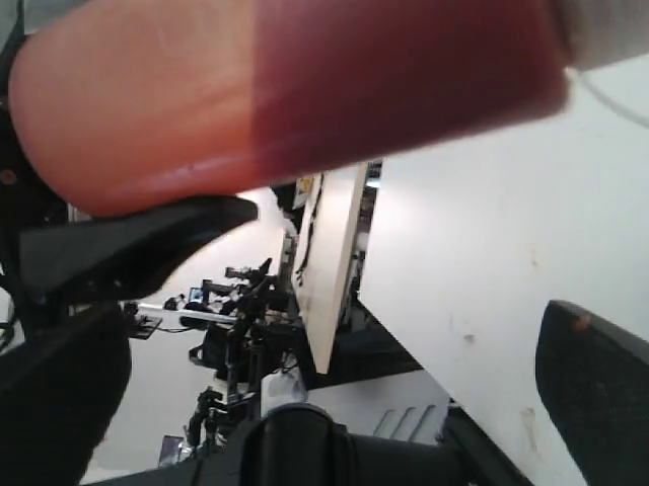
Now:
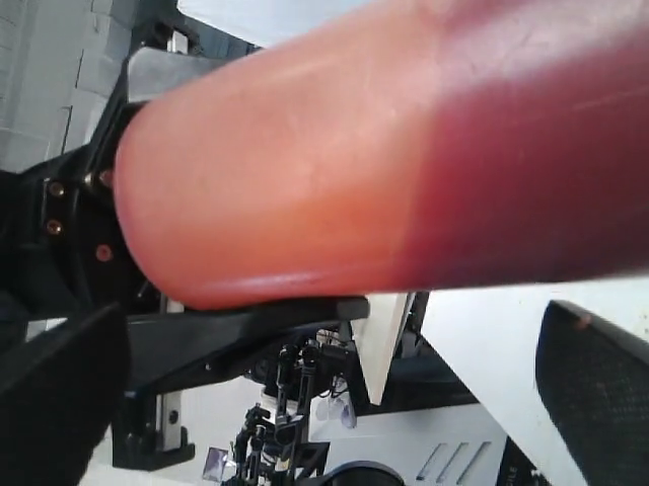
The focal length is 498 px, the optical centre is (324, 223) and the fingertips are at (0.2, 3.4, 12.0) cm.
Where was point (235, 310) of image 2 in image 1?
[134, 213]
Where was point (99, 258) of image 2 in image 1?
[4, 182]
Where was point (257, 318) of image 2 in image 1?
[153, 218]
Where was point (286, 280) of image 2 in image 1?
[173, 177]
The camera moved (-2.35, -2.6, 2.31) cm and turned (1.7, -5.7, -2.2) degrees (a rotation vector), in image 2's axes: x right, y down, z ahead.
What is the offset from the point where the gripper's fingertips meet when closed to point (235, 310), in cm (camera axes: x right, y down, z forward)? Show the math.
Same point in image 1: (134, 213)
Lens distortion: small
Without the rotation = (134, 213) rotated by (-1.7, 5.7, 2.2) degrees = (189, 222)
Disparity in y = 222 - 310 = -88 px
Pixels from centre = 222 - 223 = -1 px
Depth = (focal length × move down - pixels from centre × move ahead) / disparity = (498 × (-2.6) - (-1) × 2.31) / (-88) = (-1294.8 - (-2.31)) / (-88) = -1292.49 / (-88) = 14.7 cm
Right of the camera = (x - centre x) × depth / focal length = (235 - 324) × 14.7 / 498 = -2.6 cm
Down from the camera = (y - centre y) × depth / focal length = (310 - 223) × 14.7 / 498 = 2.6 cm
Offset = (right, down, depth) - fingertips = (-2.6, 2.6, 14.7) - (0.2, 3.4, 12.0) = (-2.8, -0.8, 2.7) cm
Between the fingers? no
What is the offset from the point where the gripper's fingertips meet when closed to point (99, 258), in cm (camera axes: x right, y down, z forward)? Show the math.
Same point in image 1: (4, 182)
Lens distortion: small
Without the rotation = (4, 182) rotated by (-1.7, 5.7, 2.2) degrees = (72, 188)
Disparity in y = 188 - 258 = -70 px
Pixels from centre = 188 - 223 = -35 px
Depth = (focal length × move down - pixels from centre × move ahead) / disparity = (498 × (-2.6) - (-35) × 2.31) / (-70) = (-1294.8 - (-80.85)) / (-70) = -1213.95 / (-70) = 17.3 cm
Right of the camera = (x - centre x) × depth / focal length = (99 - 324) × 17.3 / 498 = -7.8 cm
Down from the camera = (y - centre y) × depth / focal length = (258 - 223) × 17.3 / 498 = 1.2 cm
Offset = (right, down, depth) - fingertips = (-7.8, 1.2, 17.3) - (0.2, 3.4, 12.0) = (-8.0, -2.2, 5.3) cm
Between the fingers? no
